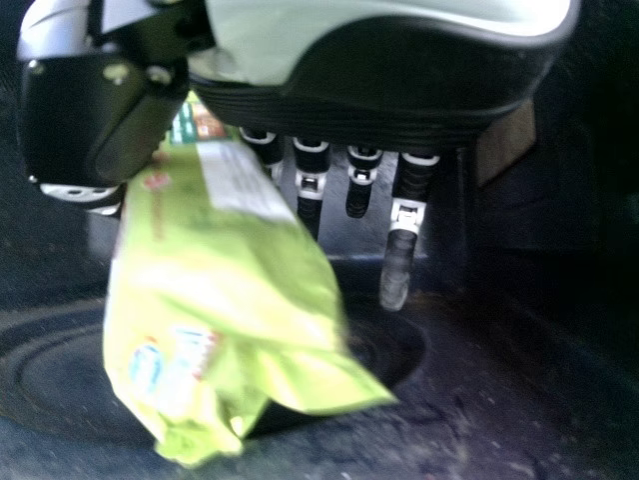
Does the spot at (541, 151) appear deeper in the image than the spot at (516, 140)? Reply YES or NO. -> NO
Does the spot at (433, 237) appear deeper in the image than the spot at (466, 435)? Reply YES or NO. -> YES
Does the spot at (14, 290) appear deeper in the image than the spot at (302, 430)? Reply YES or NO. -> YES
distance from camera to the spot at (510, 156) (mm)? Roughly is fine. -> 150 millimeters
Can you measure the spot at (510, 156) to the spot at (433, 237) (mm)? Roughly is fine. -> 162 millimeters
